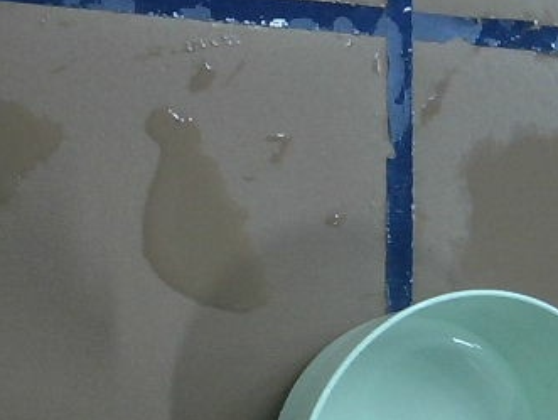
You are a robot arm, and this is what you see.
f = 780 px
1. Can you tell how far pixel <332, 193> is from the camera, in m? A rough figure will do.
0.26
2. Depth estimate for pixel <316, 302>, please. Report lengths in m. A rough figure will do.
0.26
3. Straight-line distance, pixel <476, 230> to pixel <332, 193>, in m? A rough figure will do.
0.06
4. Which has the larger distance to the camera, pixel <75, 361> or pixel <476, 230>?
pixel <476, 230>
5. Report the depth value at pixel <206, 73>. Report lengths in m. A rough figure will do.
0.25
